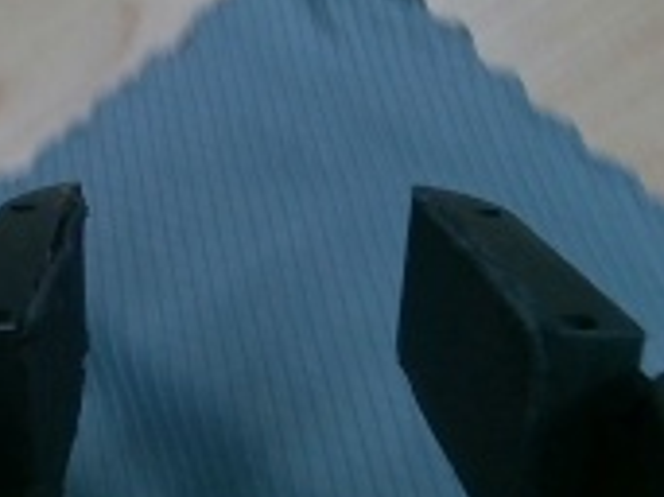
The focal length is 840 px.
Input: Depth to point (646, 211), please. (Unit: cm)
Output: I'd say 16.6 cm.
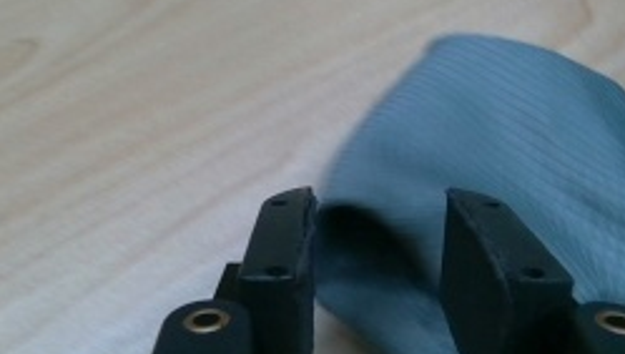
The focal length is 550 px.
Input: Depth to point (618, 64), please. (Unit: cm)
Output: I'd say 18.9 cm.
